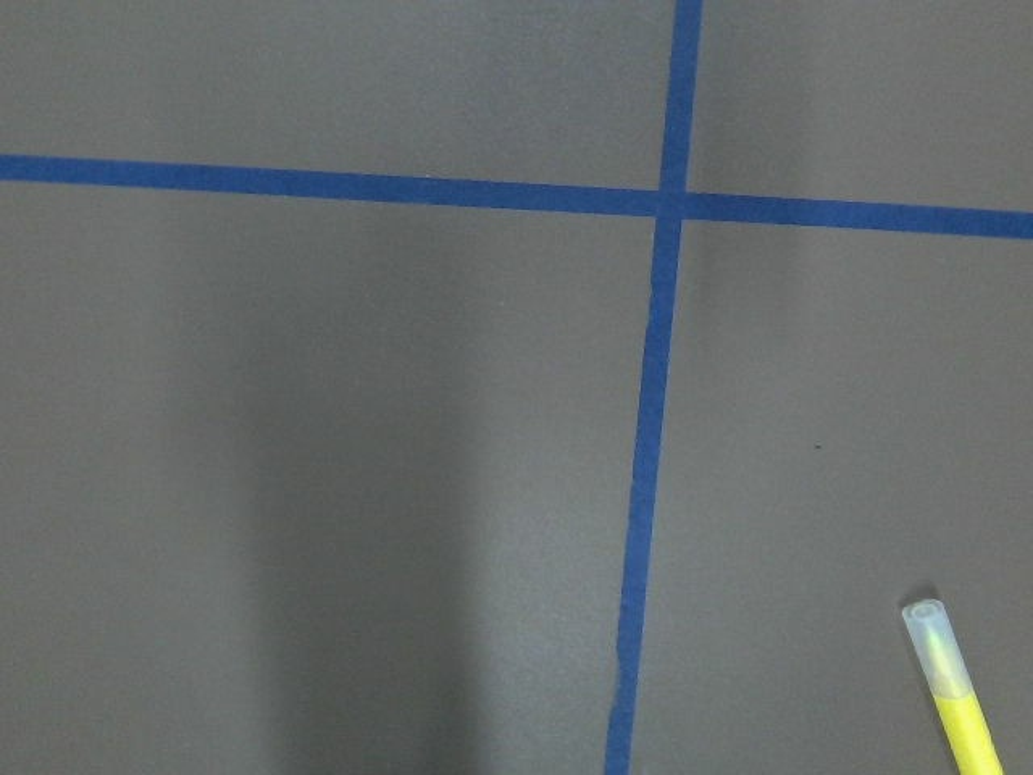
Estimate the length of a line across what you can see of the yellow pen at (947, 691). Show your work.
Actual span ≈ 1.6 cm
Edge pixels: (933, 697), (971, 683)
Apparent span = √((971 - 933)² + (697 - 683)²) = 40 px
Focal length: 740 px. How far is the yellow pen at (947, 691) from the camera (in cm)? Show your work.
Distance from the camera = focal length · actual span / apparent span = 740 · 1.6 / 40 = 29.6 cm
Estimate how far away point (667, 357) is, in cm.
29.4
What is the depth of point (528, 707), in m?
0.314
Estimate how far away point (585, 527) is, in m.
0.304
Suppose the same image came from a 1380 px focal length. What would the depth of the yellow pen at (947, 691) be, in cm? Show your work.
Distance from the camera = focal length · actual span / apparent span = 1380 · 1.6 / 40 = 55.2 cm
